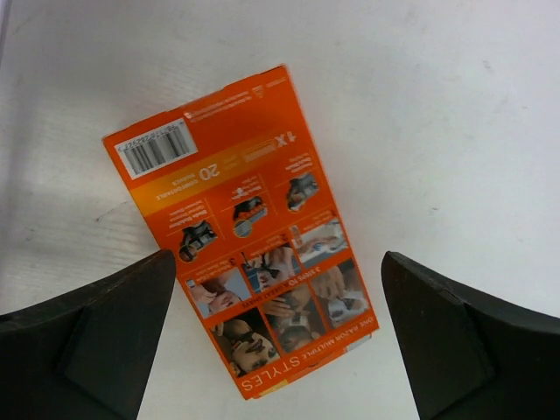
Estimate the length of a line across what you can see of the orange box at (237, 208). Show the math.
Real size ≈ 17.5 cm
Edge pixels: (193, 101), (306, 373)
Apparent size = sqrt((306 - 193)^2 + (373 - 101)^2) = 295 px
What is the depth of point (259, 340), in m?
0.205
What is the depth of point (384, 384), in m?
0.268
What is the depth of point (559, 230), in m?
0.280
